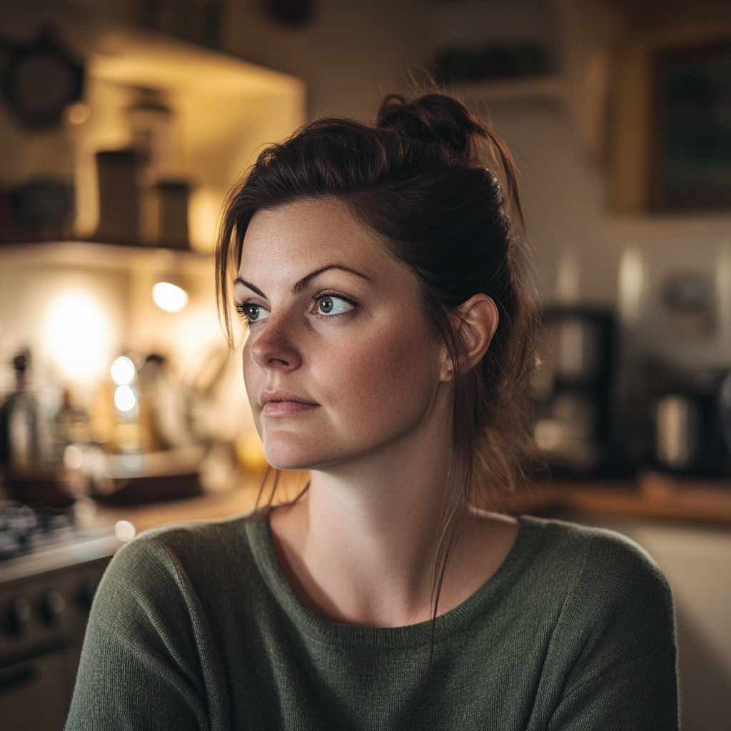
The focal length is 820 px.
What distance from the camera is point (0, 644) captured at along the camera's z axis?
4.79 feet

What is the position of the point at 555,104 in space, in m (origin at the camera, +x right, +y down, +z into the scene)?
(0.68, -0.93, 2.95)

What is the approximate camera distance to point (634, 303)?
116 inches

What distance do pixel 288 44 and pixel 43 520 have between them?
146cm

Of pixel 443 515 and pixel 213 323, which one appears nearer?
pixel 443 515

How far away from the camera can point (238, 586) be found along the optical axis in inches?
37.6

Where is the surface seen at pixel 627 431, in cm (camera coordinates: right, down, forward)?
(90, 23, 283)

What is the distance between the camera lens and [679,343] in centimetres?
289

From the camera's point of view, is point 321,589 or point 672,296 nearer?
point 321,589

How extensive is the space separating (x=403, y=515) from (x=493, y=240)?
350mm

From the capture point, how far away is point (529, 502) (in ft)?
7.38

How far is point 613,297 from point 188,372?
1536 millimetres

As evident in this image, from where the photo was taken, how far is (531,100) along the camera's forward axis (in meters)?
2.93

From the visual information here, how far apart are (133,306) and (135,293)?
0.04 meters

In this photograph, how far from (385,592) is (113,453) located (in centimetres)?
135

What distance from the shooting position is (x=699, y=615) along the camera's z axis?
7.45ft

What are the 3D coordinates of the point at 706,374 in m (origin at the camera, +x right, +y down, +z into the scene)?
(1.12, 0.03, 2.72)

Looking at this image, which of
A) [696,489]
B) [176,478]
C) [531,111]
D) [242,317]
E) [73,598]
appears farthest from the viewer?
[531,111]

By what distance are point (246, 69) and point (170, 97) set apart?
0.35 meters

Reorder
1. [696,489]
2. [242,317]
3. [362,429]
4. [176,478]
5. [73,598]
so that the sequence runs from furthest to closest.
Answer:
[696,489] → [176,478] → [73,598] → [242,317] → [362,429]

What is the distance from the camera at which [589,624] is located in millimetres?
953

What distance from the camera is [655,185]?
2885mm

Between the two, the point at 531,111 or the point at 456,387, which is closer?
the point at 456,387
